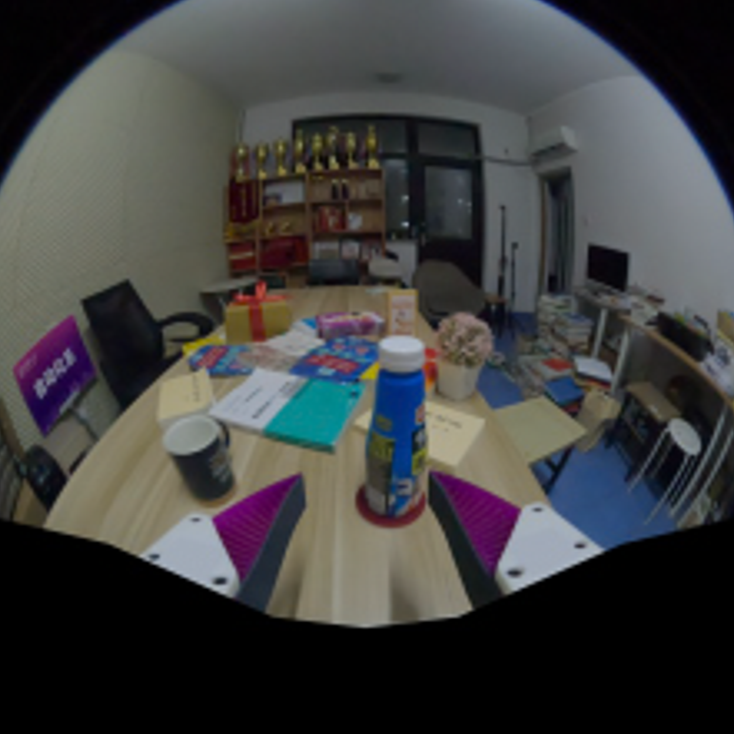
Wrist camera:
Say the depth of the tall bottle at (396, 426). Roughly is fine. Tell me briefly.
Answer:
The camera is separated from the tall bottle at (396, 426) by 0.3 m.
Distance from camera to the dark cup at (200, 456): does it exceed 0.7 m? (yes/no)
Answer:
No
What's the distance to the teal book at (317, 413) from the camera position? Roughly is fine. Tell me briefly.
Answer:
Along the camera's viewing axis, the teal book at (317, 413) is 0.5 m out.
